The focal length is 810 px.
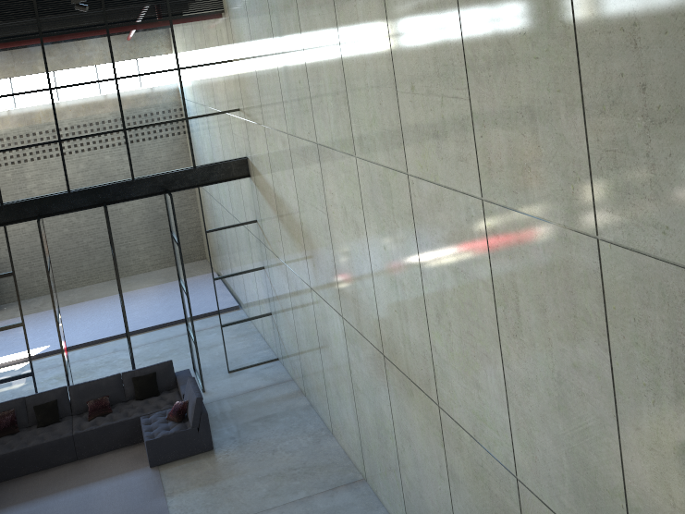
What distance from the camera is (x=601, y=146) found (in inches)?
184

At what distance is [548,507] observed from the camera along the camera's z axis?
6.52 m

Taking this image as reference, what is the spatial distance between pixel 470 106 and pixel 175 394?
912 cm

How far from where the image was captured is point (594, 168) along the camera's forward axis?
4.80 metres

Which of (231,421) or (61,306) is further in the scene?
(61,306)

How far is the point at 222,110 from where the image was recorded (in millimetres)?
14165

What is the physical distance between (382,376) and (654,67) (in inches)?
243

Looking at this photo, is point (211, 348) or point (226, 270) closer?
point (226, 270)

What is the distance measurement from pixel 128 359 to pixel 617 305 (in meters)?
13.2

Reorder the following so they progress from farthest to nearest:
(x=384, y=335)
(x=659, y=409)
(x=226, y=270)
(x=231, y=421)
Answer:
(x=226, y=270), (x=231, y=421), (x=384, y=335), (x=659, y=409)

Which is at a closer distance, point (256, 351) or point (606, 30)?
point (606, 30)

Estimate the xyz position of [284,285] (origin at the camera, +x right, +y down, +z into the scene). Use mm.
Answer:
(-970, 451, 13747)

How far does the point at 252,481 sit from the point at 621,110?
8.77 meters

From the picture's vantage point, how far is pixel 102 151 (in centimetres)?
1366

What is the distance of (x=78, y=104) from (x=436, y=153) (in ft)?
28.0

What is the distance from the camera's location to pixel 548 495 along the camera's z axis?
645cm

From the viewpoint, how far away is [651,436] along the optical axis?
501 cm

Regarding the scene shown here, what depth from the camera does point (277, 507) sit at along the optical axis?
1114 centimetres

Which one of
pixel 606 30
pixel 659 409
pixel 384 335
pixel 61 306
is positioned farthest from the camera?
pixel 61 306

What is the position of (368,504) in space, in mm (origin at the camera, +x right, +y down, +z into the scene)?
(316, 3053, 10945)

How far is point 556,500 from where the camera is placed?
20.9 ft

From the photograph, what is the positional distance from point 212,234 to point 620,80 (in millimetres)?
10993

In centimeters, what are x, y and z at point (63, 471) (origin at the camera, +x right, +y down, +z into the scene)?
(-417, 315, 1273)
